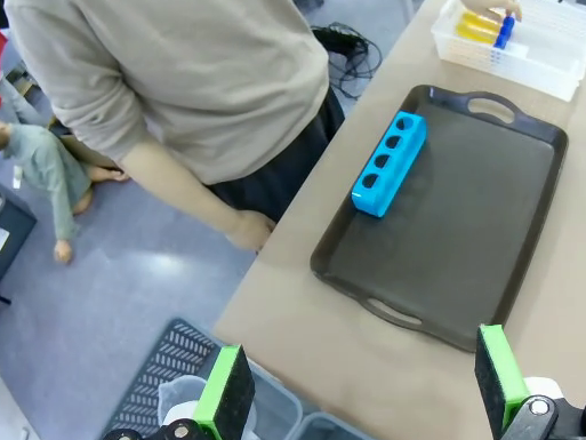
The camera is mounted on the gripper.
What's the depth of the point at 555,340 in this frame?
0.460 m.
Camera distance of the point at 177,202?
0.682 m.
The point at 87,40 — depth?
0.433 m.
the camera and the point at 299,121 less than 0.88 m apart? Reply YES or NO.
YES.
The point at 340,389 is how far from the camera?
0.532 m.
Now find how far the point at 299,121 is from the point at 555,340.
0.528 m.
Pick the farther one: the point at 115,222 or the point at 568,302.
The point at 115,222.
